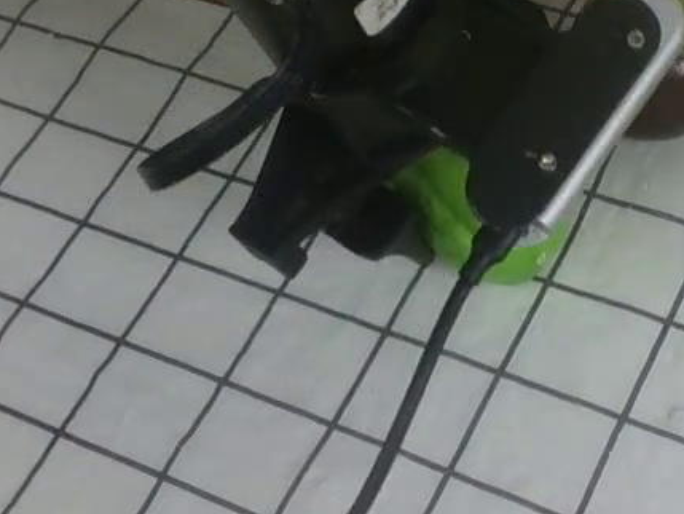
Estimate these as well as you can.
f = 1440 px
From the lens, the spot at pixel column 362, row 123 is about 0.445 m away.
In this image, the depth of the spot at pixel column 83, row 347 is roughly 0.566 m.
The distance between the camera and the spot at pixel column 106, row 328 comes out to 0.568 m.
